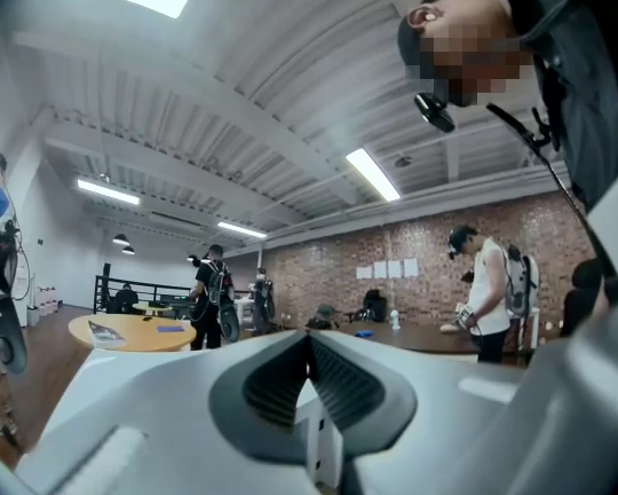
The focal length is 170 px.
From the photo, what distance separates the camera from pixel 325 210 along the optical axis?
3809 millimetres

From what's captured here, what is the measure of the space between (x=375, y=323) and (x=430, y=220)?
1963 millimetres

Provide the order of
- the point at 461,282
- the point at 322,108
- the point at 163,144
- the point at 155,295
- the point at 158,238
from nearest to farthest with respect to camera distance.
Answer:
1. the point at 322,108
2. the point at 163,144
3. the point at 461,282
4. the point at 155,295
5. the point at 158,238

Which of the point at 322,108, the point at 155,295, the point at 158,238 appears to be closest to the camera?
the point at 322,108

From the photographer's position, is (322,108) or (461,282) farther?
(461,282)

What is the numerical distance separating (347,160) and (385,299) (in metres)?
2.159

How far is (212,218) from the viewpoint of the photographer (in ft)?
12.905

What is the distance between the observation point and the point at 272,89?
1.262 metres

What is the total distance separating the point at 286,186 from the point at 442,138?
7.701ft

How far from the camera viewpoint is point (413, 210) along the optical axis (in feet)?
8.767

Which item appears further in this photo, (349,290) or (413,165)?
(349,290)

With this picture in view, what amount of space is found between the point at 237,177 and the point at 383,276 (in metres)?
2.961

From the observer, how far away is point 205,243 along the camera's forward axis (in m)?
4.232

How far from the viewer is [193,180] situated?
2200 mm

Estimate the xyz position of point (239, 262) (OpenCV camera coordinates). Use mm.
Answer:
(-1957, 439, 4666)

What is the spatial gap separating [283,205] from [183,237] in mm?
2888

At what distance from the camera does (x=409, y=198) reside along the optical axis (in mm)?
2425

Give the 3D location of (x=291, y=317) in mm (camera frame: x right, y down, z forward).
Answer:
(-411, 1661, 3884)

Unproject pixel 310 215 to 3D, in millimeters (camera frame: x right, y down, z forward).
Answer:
(43, -768, 4159)

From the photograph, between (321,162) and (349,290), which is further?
(349,290)

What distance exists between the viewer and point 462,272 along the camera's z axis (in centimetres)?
205.8

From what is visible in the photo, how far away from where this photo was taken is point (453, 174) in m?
1.874

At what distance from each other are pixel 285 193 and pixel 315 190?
0.560m
